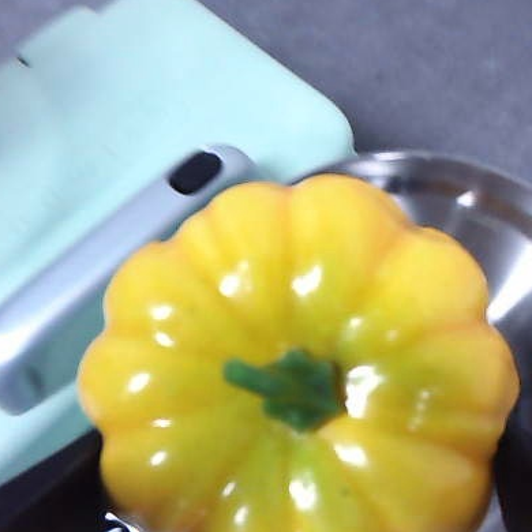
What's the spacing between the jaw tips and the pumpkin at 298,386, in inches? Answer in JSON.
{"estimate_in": 1}
